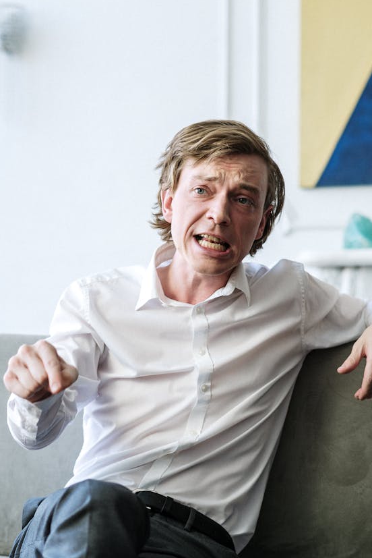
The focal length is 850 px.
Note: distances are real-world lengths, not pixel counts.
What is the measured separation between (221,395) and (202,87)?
1.97 meters

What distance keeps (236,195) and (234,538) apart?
0.64m

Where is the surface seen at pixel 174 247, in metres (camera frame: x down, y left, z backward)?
(-0.07, 0.02, -1.79)

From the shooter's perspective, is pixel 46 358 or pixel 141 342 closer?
pixel 46 358

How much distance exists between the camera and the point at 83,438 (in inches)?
70.1

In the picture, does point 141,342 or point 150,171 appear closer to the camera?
point 141,342

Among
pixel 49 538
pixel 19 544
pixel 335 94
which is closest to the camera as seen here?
pixel 49 538

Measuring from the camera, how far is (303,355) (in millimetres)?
1687

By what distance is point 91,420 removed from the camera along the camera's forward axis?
163cm

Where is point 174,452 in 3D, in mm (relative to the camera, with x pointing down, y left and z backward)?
(310, 20, -1509)

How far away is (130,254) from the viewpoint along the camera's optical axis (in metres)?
3.31

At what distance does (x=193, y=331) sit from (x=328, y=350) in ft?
0.96

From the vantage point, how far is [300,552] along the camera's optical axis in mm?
1628

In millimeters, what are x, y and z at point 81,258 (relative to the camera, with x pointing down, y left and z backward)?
(-80, 413, -3364)

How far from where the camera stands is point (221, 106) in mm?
3233

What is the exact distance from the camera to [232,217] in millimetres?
1626

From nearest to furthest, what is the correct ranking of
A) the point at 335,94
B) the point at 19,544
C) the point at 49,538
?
1. the point at 49,538
2. the point at 19,544
3. the point at 335,94

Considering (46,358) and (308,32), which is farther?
(308,32)

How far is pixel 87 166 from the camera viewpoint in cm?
339

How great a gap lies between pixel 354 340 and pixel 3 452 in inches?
30.7

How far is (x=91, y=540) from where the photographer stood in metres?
1.08

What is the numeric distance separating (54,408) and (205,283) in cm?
41

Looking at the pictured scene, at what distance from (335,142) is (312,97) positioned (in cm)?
19
